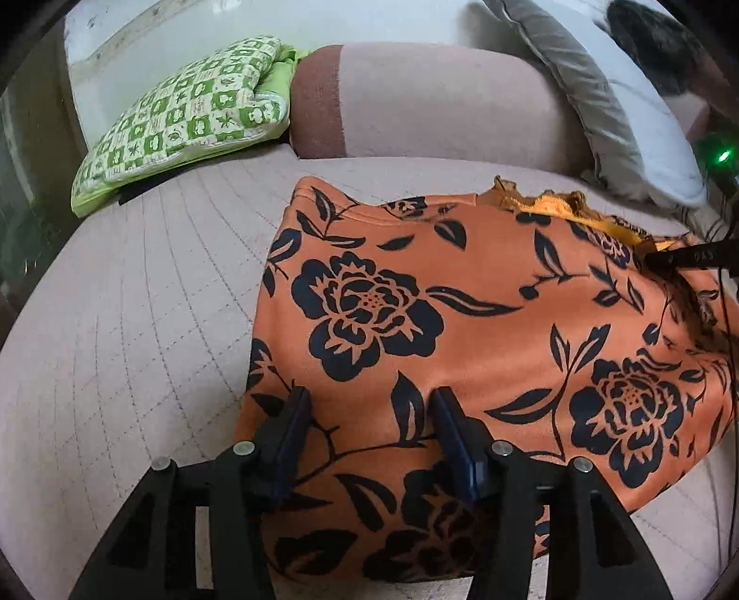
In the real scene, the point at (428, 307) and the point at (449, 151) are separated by 36.4 cm, point to point.
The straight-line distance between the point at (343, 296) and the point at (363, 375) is 4.4 cm.
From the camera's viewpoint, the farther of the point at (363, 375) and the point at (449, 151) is the point at (449, 151).
